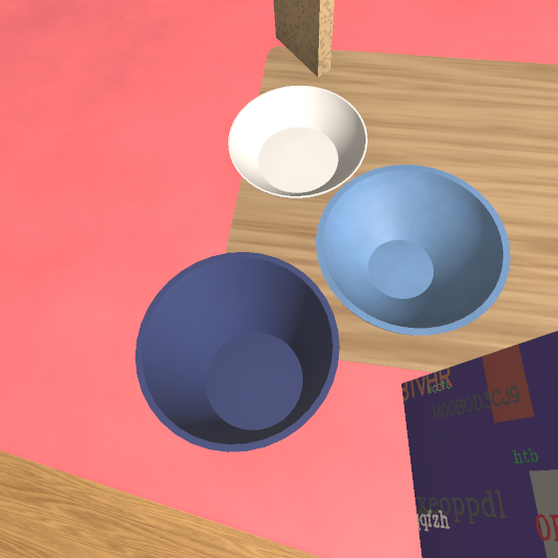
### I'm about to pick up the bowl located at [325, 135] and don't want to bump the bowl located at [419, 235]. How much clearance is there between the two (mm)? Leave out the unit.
10

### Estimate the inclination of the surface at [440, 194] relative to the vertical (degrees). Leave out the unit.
34

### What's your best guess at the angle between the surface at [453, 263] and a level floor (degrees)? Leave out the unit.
41

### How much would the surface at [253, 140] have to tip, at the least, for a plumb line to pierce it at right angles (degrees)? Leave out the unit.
48

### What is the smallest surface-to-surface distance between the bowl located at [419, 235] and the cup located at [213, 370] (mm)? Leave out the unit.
23

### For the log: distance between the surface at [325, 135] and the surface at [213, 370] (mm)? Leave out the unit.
186

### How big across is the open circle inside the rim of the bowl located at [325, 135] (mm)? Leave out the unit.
91

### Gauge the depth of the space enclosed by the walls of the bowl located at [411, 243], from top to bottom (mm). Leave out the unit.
35

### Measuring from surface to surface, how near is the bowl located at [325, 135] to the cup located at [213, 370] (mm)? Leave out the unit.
75

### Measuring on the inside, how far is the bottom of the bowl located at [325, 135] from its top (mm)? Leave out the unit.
22

